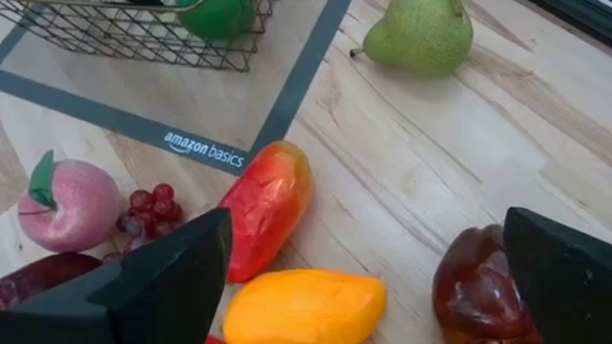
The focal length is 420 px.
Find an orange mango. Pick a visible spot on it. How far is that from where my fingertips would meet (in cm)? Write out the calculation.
Where the fingertips would meet: pixel (371, 226), depth ≈ 10.9 cm
Orange mango: pixel (306, 312), depth ≈ 27.1 cm
Ahead = object depth − fingertip depth = 27.1 − 10.9 = 16.2 cm
Right of the fingertips ≈ -2.7 cm
Down from the fingertips ≈ 8.4 cm
Total distance = √(ahead² + right² + down²) = √(16.2² + (-2.7)² + 8.4²) = 18.4 cm
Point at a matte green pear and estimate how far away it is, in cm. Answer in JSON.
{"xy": [419, 40], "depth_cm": 33.9}
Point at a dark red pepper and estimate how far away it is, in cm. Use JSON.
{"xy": [493, 335], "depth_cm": 23.5}
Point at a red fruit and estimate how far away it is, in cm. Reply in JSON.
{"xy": [141, 199], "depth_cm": 34.7}
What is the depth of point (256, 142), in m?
0.39
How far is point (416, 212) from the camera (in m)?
0.34
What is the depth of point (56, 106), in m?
0.46
